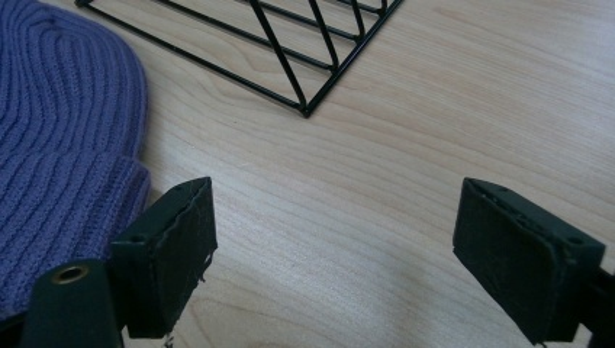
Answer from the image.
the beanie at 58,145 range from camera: 142 millimetres.
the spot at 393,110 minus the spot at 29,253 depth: 68 millimetres.
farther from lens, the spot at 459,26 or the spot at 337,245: The spot at 459,26.
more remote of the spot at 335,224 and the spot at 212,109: The spot at 212,109.
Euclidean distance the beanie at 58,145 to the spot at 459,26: 231 millimetres.
